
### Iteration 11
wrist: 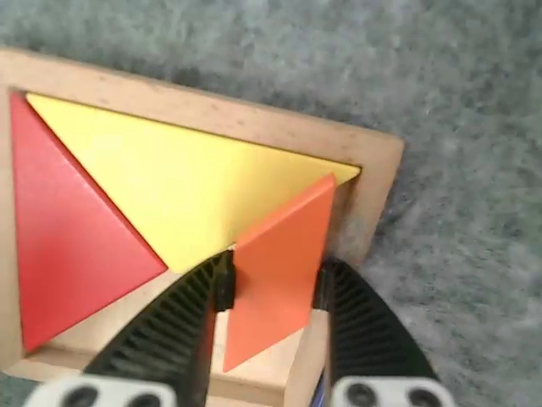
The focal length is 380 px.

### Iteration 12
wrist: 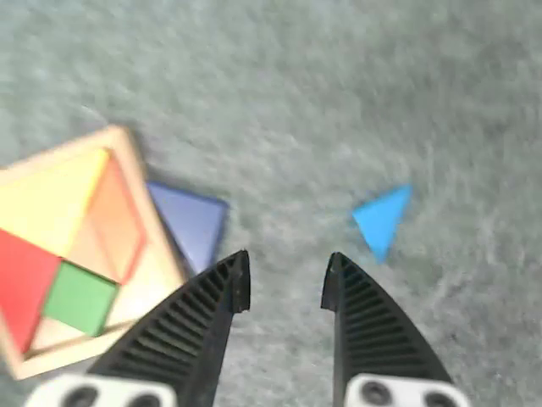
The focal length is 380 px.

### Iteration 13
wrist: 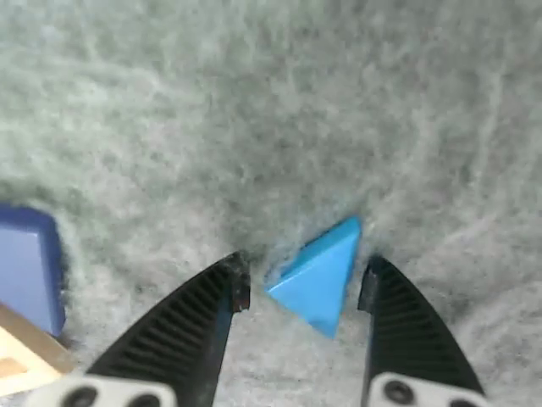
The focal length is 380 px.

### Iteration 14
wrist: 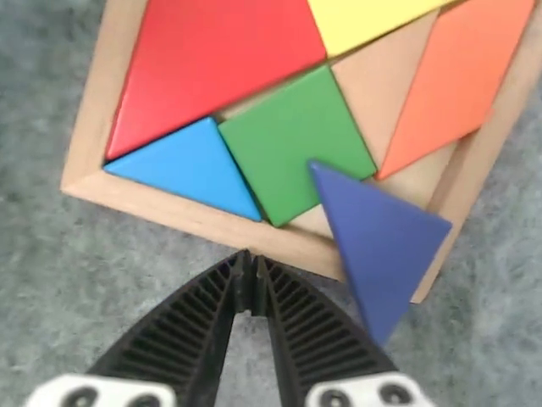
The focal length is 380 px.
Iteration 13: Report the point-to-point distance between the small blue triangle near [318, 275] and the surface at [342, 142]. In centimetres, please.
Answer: 4.1 cm
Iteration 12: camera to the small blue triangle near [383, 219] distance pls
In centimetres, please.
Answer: 21.1 cm
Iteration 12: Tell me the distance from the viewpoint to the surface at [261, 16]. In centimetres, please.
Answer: 20.7 cm
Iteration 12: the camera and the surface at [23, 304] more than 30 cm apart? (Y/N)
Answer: N
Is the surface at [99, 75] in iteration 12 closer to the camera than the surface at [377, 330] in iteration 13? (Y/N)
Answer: N
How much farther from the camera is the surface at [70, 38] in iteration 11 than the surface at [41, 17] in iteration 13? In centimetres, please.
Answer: 3.5 cm
